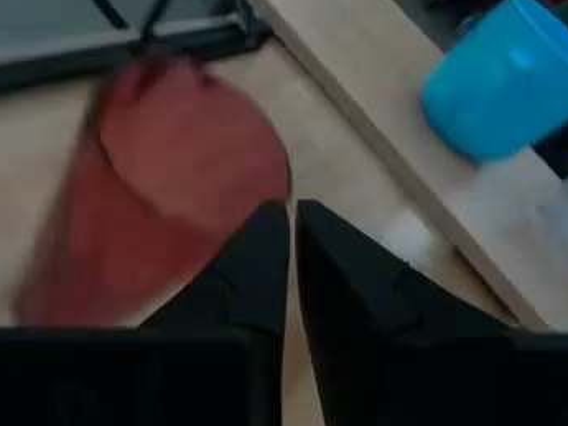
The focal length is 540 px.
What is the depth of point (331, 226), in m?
0.091
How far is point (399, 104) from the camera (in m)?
0.361
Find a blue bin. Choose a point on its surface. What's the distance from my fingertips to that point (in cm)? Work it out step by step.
Where the fingertips would meet: pixel (298, 231), depth: about 11.0 cm
Blue bin: pixel (521, 78), depth: about 31.6 cm
Ahead = object depth - fingertip depth = 31.6 - 11.0 = 20.6 cm
Right of the fingertips: about 15.2 cm
Down from the fingertips: about -5.5 cm
Distance = sqrt(ahead^2 + right^2 + down^2) = sqrt(20.6^2 + 15.2^2 + (-5.5)^2) = 26.2 cm
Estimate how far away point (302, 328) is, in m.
0.390
